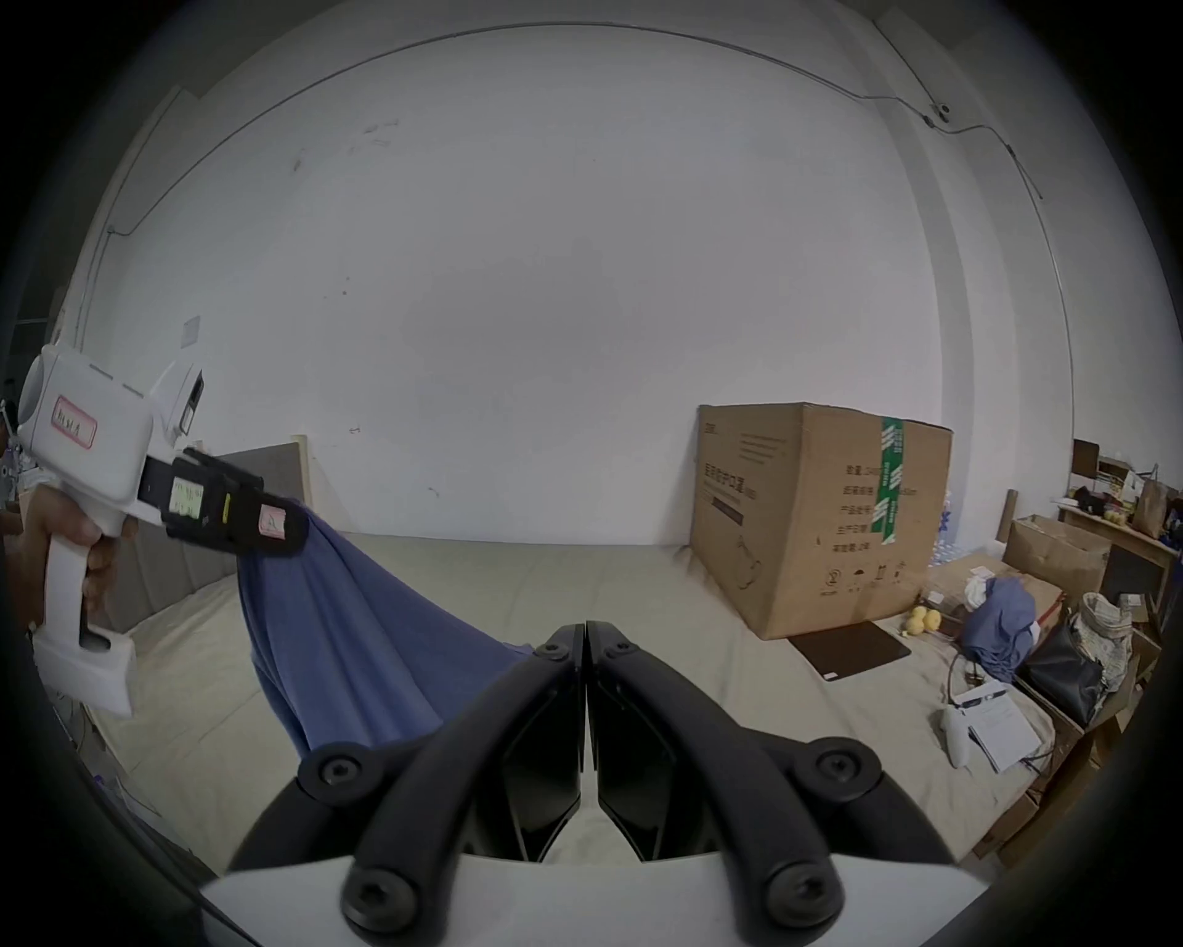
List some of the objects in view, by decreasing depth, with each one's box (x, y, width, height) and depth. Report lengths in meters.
large cardboard box: [691, 403, 261, 236], 0.596 m
dark brown flat board: [789, 621, 122, 60], 0.554 m

